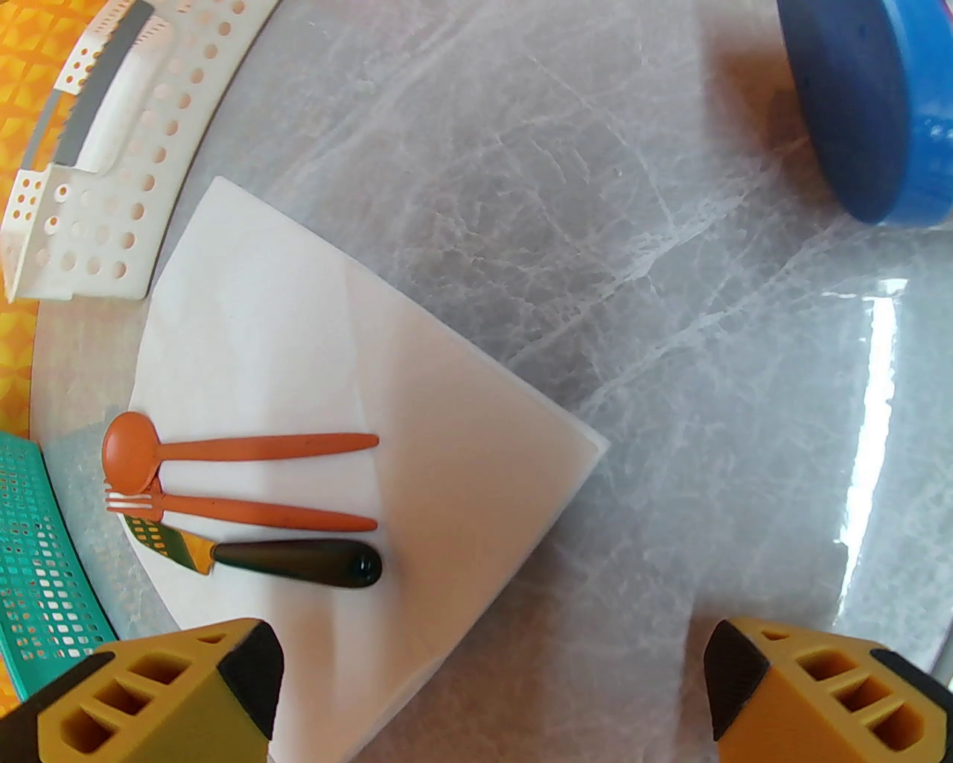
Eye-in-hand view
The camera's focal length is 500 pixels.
- Does the spoon at <134, 451> lie left or right of the jaws?
= left
- How much farther forward along the approach axis is the spoon at <134, 451> than the fingertips? (Unit: cm)
= 10.3
